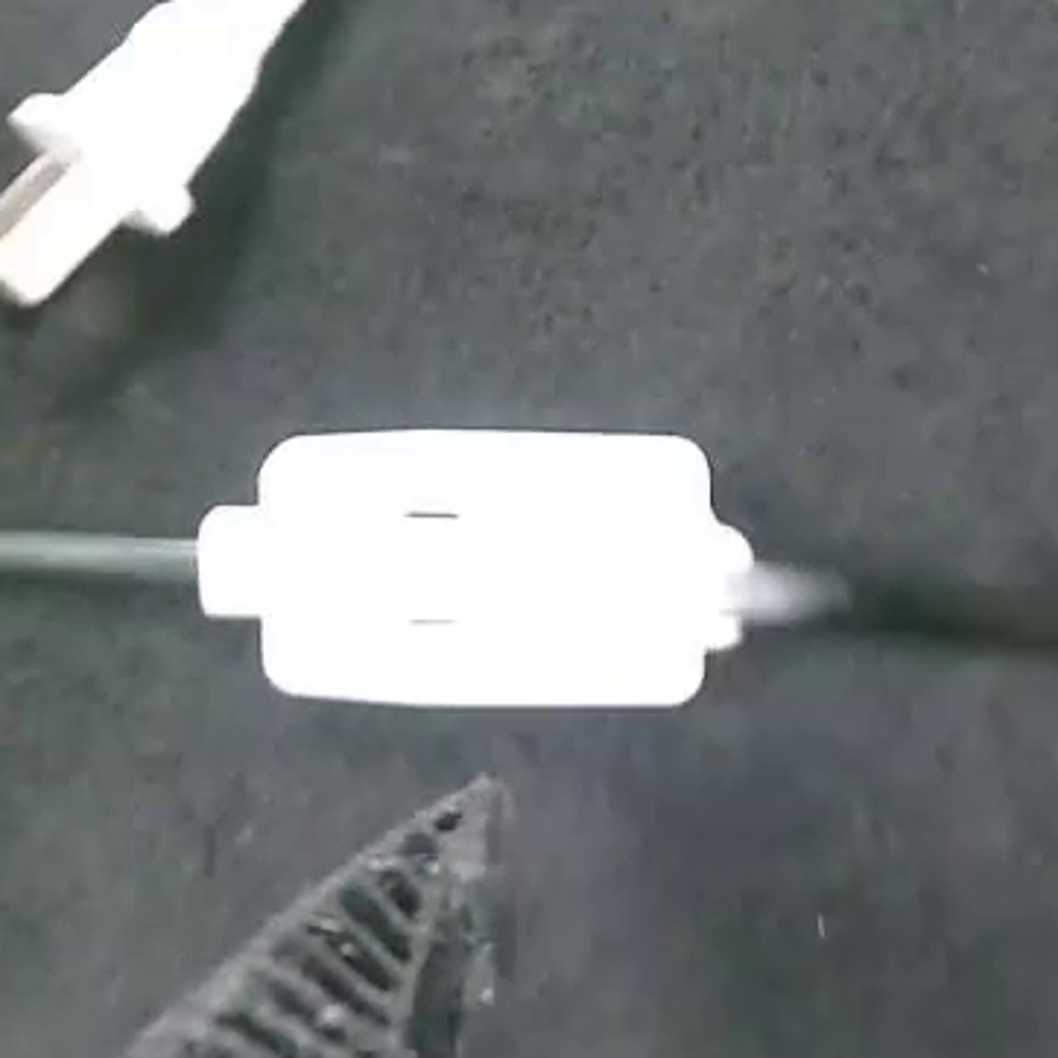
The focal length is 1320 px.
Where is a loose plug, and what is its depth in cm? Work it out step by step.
Position in the image: (124, 124)
Edges: (99, 64), (191, 192)
Size in pixels = sqrt((191 - 99)**2 + (192 - 64)**2) = 158 px
True size ~ 1.6 cm
Distance = focal length * true size / size in pixels = 1320 * 1.6 / 158 = 13.4 cm
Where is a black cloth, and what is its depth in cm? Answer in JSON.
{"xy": [884, 270], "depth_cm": 16.6}
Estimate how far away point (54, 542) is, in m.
0.158
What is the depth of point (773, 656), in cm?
17.0
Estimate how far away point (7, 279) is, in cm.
14.2
